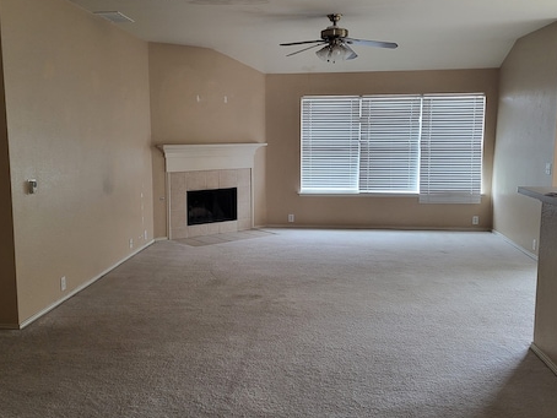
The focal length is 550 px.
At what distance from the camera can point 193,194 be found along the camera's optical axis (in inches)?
308

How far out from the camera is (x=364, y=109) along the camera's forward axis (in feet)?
28.5

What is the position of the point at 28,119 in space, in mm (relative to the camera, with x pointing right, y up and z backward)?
(-1915, 687, -4178)

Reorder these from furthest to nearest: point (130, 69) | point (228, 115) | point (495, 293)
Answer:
point (228, 115)
point (130, 69)
point (495, 293)

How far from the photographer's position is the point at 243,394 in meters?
3.07

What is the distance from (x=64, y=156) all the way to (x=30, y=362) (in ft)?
6.42

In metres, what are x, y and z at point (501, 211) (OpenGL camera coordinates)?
(3.15, -0.04, -8.06)

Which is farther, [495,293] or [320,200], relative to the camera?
[320,200]

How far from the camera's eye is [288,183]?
887cm

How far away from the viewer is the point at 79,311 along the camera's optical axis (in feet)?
14.7

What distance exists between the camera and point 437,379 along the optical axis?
3.32 meters

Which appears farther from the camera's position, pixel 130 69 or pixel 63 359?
pixel 130 69

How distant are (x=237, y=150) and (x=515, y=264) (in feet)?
13.2

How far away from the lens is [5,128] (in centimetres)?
389

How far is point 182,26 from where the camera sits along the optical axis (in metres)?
6.08

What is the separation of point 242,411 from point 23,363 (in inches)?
60.7

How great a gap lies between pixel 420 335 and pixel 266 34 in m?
4.07

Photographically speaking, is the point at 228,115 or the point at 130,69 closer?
the point at 130,69

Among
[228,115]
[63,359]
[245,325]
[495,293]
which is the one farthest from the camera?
[228,115]

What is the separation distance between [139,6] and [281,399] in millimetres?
3798

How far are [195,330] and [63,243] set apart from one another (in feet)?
5.05

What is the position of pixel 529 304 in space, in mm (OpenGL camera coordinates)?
(2145, -824, -4857)

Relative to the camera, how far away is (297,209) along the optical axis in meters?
8.89
